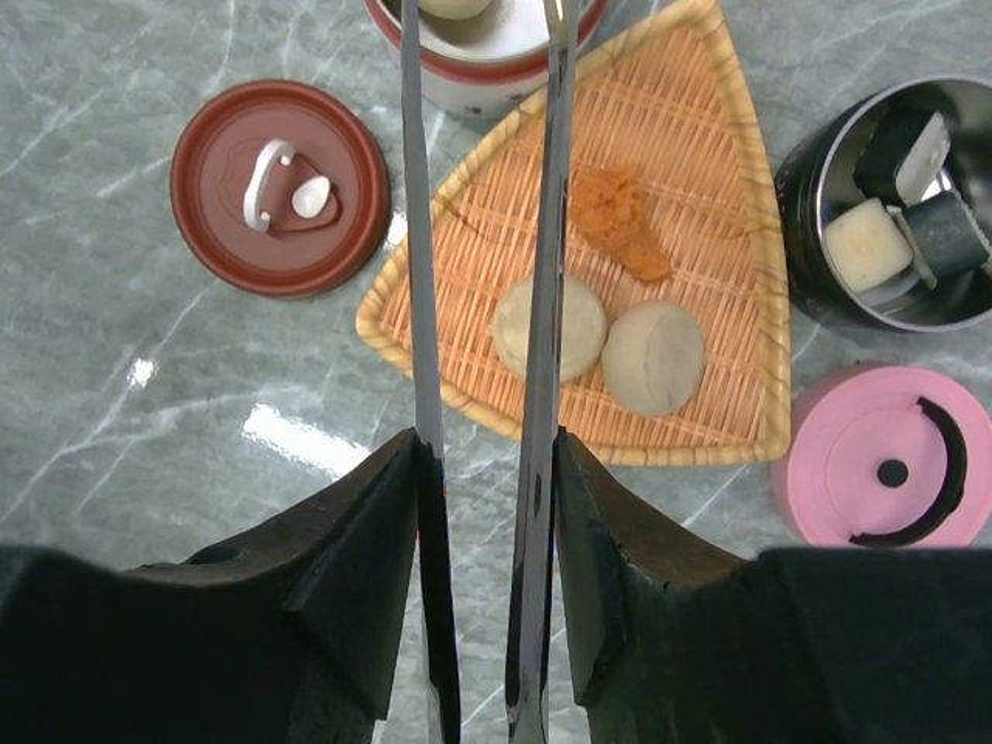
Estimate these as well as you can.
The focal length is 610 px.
The pink lid, the woven tray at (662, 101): which is nearer to the fingertips?
A) the pink lid
B) the woven tray
Answer: B
How far is the black container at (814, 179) displaced sideways from the gripper fingers?
A) 14.6 centimeters to the right
B) 14.6 centimeters to the left
Answer: A
How far in front of the tool tip does the black container sit along the gripper's pointing direction, ignoring sideways offset?
A) 24.1 centimeters
B) 16.7 centimeters
Answer: B
